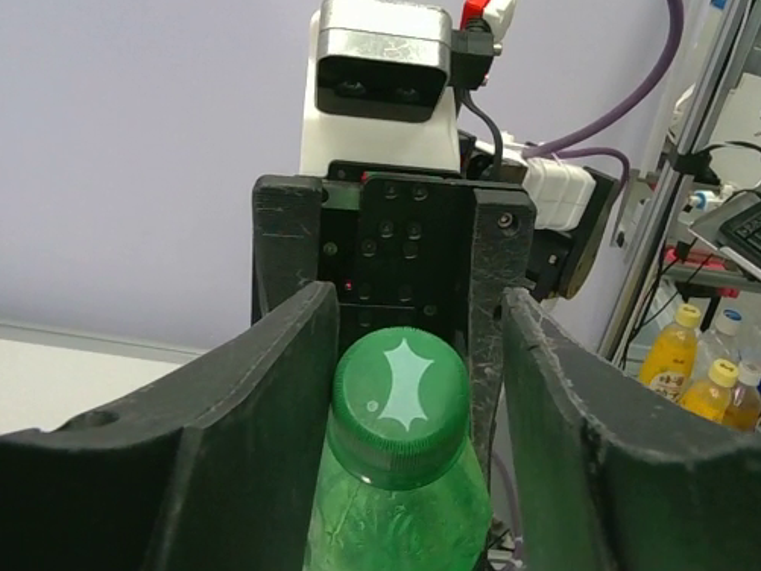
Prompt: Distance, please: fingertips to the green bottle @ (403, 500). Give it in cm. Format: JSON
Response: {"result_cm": 4.4}

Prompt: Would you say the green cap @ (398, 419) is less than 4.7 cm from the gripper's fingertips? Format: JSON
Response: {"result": true}

